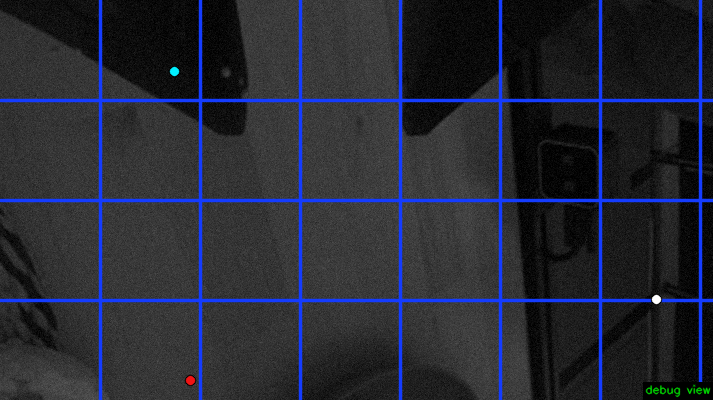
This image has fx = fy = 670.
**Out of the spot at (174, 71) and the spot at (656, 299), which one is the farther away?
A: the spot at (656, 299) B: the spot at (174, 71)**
A

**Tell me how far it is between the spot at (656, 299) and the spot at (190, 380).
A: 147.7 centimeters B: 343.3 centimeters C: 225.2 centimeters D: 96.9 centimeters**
C

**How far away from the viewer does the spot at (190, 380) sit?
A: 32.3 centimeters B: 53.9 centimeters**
A

